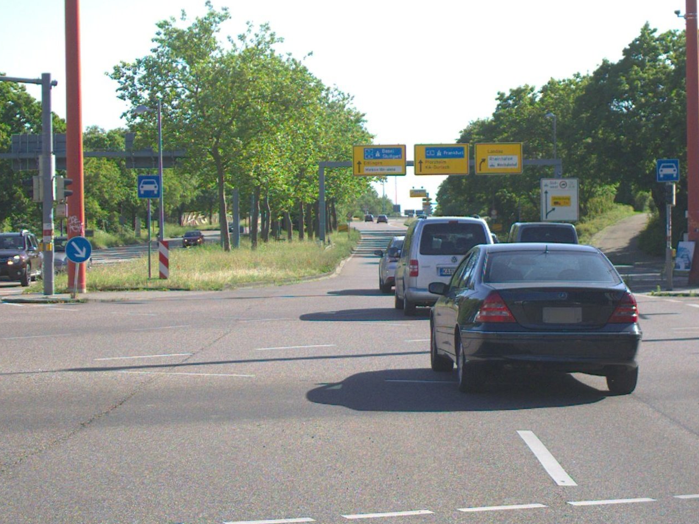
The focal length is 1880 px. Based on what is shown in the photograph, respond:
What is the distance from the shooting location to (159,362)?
2180cm

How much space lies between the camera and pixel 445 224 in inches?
1343

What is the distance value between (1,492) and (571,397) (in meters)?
7.51

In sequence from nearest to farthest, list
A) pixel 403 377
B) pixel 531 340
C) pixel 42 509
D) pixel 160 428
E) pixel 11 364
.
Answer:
pixel 42 509 → pixel 160 428 → pixel 531 340 → pixel 403 377 → pixel 11 364

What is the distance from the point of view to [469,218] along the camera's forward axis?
33895 millimetres

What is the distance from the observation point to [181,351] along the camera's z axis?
23762 mm

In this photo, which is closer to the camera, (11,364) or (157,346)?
(11,364)

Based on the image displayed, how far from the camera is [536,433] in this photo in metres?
14.5

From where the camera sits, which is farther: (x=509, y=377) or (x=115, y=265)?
(x=115, y=265)

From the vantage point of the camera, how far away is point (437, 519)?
33.5 feet

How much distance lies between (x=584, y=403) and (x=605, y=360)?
683 millimetres

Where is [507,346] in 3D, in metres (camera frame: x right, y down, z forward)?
(1.40, 0.75, 16.78)

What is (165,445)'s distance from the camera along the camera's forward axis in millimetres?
13582

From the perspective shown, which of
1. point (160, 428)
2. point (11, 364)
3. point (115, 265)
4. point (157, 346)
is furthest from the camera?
point (115, 265)

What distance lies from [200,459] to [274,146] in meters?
67.4

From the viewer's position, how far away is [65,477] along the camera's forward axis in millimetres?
11866

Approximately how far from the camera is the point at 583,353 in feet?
54.3

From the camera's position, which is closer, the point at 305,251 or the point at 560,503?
the point at 560,503

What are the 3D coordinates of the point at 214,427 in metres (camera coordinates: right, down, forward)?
(-1.06, 1.29, 14.82)

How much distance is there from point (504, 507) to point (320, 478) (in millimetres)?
1658

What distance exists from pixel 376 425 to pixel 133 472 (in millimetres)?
3201

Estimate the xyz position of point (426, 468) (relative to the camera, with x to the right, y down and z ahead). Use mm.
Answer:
(509, 1356, 12440)

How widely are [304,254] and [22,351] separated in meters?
36.6
